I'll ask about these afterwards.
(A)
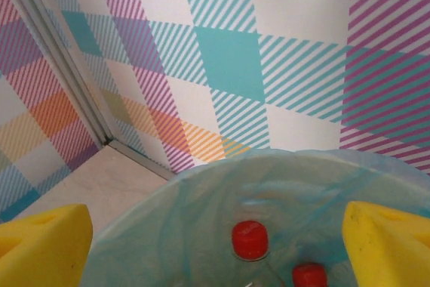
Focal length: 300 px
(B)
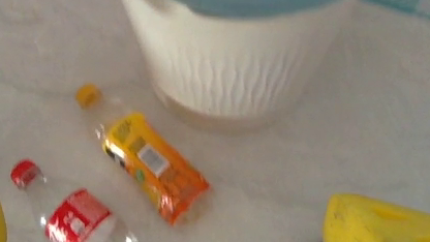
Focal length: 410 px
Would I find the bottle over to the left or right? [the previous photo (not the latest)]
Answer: Right
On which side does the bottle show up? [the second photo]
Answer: Left
